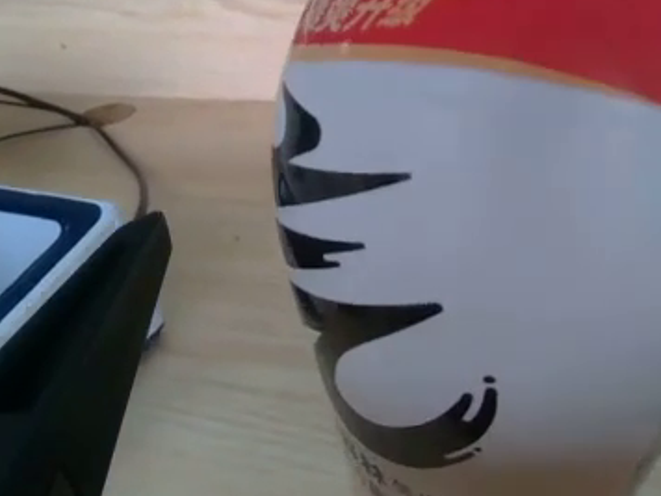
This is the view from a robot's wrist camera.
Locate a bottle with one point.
column 535, row 238

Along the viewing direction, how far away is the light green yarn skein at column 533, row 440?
Not found.

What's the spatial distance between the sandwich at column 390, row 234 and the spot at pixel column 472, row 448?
Not in this picture.

